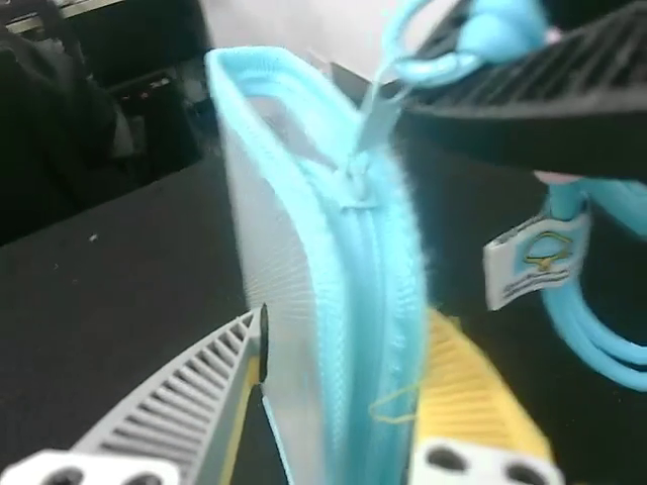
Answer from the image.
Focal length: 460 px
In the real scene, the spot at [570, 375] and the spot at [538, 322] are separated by 41 millimetres, point to point.
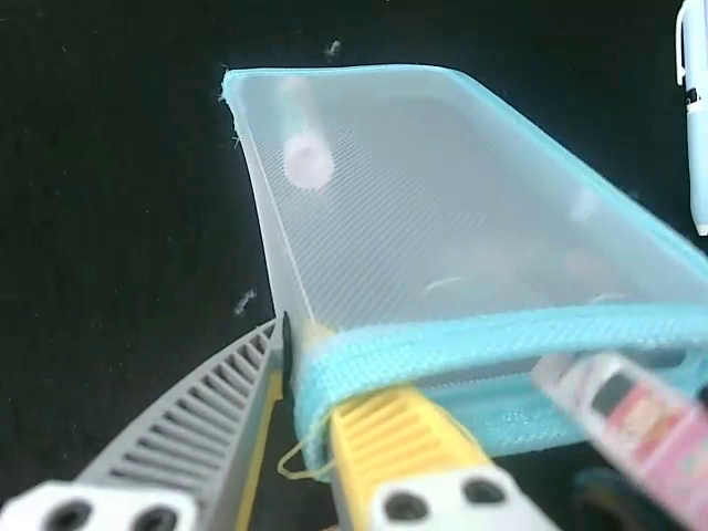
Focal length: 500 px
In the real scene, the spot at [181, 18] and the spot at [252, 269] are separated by 152 millimetres, point to point.
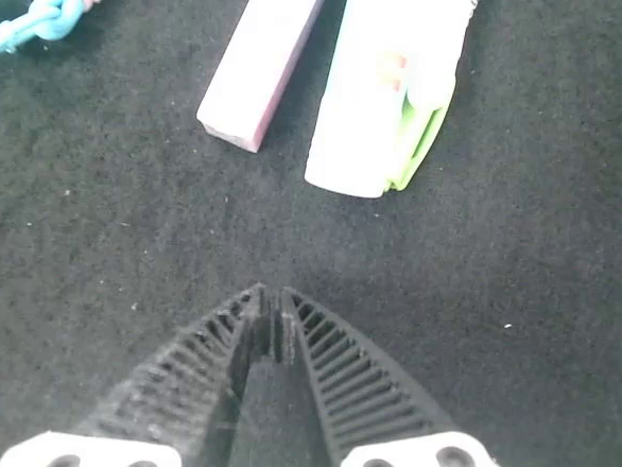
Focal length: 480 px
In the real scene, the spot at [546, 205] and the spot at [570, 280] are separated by 22 millimetres, point to point.
